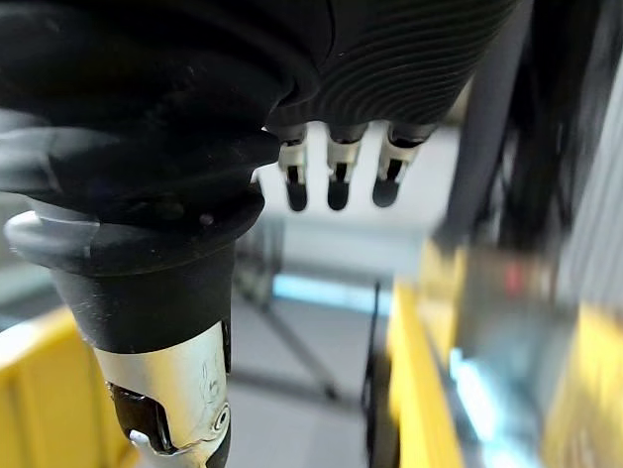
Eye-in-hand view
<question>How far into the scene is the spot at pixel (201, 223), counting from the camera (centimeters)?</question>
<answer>About 6.8 centimeters</answer>
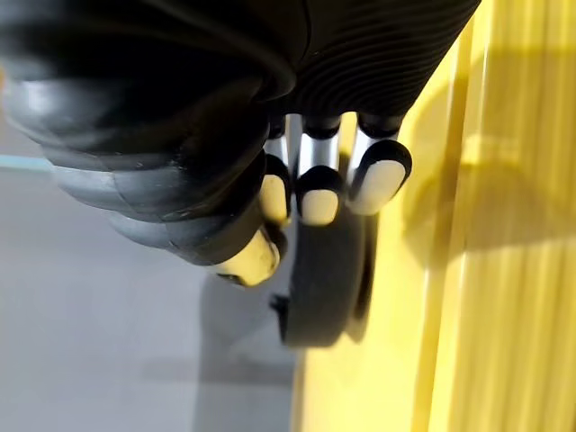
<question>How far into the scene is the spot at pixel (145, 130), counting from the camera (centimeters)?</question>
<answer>About 4.7 centimeters</answer>
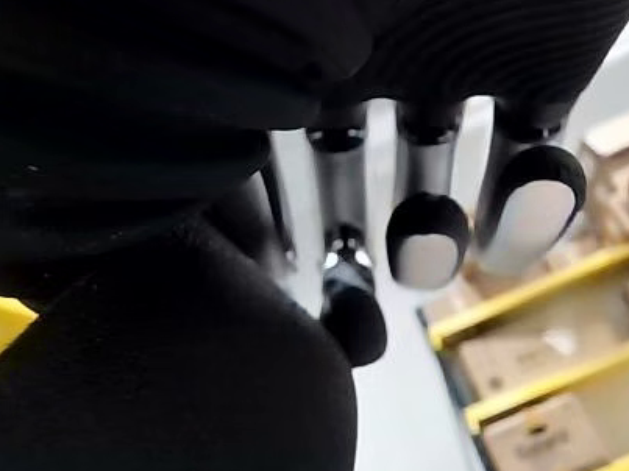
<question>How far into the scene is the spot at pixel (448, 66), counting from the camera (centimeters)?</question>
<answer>About 7.8 centimeters</answer>
